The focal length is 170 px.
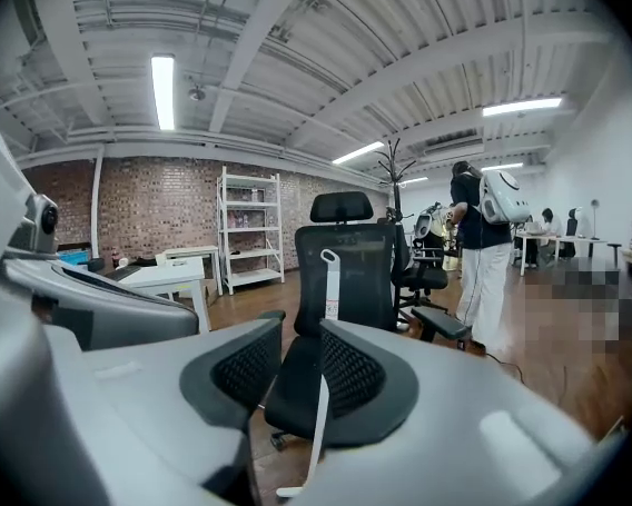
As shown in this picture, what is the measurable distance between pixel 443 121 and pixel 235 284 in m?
4.781

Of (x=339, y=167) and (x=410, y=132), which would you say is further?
(x=339, y=167)

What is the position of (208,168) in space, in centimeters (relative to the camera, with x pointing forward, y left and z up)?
(247.0, 194.5, 151.7)

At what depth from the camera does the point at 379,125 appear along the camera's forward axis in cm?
274.7

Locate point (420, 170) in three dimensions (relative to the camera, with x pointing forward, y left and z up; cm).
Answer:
(451.2, -333.6, 252.1)

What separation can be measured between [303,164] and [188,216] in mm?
2752

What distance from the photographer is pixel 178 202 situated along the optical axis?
222.3cm

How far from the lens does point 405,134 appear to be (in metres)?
2.850

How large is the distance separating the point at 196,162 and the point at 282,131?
1760 mm

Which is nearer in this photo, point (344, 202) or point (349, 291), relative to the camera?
point (349, 291)

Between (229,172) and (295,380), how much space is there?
10.936ft

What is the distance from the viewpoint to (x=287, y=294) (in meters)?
2.504

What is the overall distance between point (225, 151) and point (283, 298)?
2844mm

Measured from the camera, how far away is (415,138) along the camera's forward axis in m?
2.755

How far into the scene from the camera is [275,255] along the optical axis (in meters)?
3.171

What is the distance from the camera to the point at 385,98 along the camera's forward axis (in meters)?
1.967

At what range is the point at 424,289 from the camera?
5.261 feet

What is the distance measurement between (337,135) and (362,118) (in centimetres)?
64.7

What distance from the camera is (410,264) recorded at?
1926 millimetres

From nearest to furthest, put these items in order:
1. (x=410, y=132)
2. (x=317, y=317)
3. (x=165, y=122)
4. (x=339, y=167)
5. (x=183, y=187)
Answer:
(x=317, y=317)
(x=165, y=122)
(x=183, y=187)
(x=410, y=132)
(x=339, y=167)

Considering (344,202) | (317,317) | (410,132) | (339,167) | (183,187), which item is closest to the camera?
(317,317)

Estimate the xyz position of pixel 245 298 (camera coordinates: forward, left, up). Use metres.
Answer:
(2.280, 1.009, -0.674)

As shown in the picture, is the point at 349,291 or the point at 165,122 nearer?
the point at 349,291
